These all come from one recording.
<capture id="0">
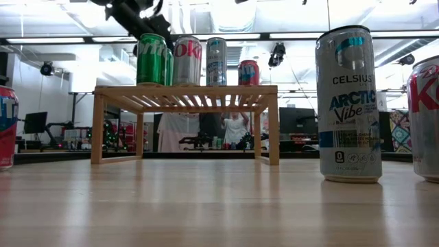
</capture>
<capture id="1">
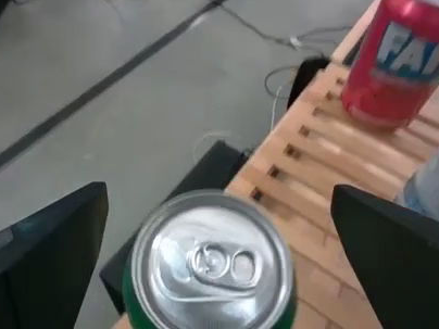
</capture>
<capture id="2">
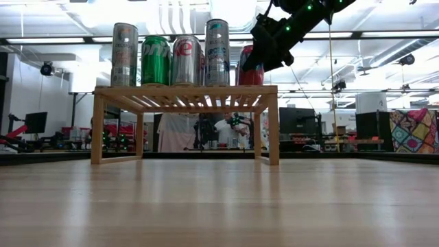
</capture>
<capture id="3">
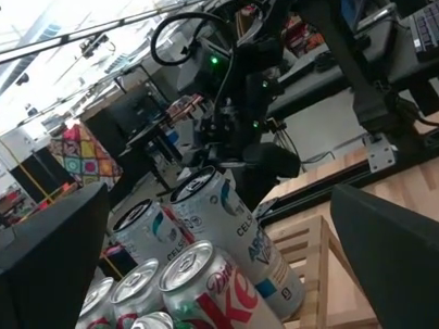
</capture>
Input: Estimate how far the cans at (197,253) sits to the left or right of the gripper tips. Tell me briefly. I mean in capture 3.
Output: Close to 4mm to the left.
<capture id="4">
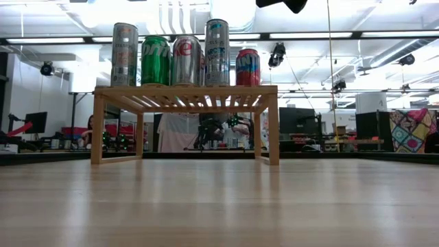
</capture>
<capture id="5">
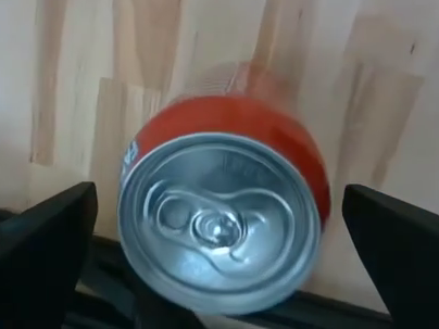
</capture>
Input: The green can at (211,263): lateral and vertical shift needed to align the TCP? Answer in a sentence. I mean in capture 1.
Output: It needs 3mm to the left and 25mm down.
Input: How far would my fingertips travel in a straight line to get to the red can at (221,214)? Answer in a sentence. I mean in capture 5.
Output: Distance is 23mm.
